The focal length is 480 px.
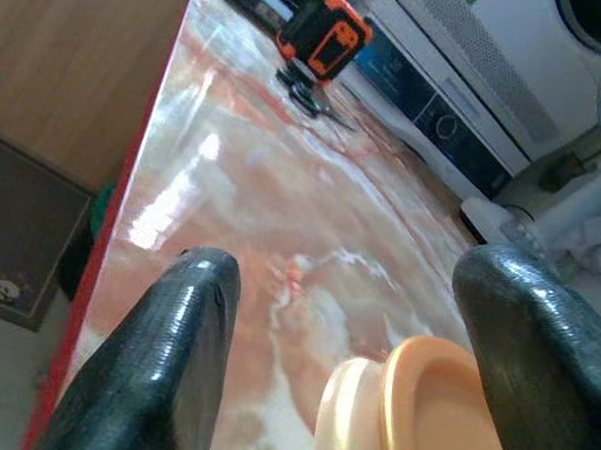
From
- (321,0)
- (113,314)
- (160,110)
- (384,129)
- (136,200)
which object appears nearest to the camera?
(113,314)

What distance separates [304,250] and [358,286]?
47 millimetres

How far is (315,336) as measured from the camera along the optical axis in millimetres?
225

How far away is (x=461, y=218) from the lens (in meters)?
0.766

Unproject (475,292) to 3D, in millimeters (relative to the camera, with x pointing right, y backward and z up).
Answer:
(34, -91, -13)

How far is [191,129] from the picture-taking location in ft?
0.904

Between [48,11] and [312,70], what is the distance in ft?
2.136

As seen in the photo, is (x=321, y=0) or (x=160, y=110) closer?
(x=160, y=110)

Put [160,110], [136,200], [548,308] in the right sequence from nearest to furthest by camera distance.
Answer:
[548,308], [136,200], [160,110]

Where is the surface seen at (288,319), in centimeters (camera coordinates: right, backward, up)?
(-0.5, -21.8, -4.4)

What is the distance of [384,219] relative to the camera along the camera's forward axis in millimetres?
435

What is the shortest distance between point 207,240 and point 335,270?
0.101 m

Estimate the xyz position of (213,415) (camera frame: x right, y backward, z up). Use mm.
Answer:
(-14, -78, -32)

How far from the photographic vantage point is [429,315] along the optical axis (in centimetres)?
35.2

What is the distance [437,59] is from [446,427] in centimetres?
92.0

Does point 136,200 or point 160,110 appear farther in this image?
point 160,110

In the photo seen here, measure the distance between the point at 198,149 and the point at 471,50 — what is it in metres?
0.820

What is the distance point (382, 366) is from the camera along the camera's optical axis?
135 millimetres

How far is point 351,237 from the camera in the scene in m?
0.346

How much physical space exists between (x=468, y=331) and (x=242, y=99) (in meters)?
0.309

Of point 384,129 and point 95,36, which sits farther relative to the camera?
point 95,36

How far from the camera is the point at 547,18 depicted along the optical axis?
88.7 cm

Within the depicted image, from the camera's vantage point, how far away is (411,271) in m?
0.394
